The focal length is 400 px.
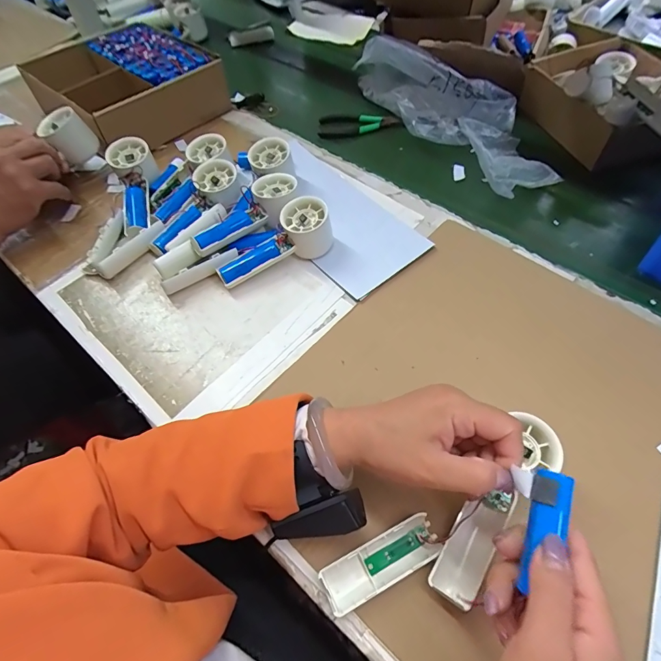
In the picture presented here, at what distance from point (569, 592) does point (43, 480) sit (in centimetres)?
34.5

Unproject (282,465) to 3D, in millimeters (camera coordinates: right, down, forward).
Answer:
(-34, 96, 283)

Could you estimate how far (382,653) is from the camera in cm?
29.3

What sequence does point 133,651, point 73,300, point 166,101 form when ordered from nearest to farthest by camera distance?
1. point 133,651
2. point 73,300
3. point 166,101

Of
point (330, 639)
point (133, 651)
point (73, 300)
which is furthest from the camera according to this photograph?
point (73, 300)

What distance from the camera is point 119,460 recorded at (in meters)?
0.307

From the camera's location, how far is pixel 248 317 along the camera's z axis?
462 mm

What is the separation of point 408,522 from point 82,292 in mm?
446

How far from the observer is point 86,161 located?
0.561m

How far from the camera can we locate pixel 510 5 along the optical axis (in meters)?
0.812

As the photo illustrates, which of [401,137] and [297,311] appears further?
[401,137]

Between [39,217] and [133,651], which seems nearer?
[133,651]

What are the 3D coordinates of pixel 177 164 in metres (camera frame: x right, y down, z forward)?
(-0.224, -0.243, 0.583)

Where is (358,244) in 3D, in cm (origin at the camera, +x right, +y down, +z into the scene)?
(3.6, -11.0, 51.1)

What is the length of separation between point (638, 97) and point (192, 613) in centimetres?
76.4

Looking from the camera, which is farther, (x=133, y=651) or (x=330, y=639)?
(x=330, y=639)

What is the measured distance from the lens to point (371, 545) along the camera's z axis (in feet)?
1.038

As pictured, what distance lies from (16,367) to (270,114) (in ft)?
1.921

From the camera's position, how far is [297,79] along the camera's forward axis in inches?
41.77

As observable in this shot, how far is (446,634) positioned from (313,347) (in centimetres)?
27.2

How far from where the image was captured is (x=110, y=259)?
47.8 centimetres

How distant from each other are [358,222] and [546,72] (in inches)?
15.80

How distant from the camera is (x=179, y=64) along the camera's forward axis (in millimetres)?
626
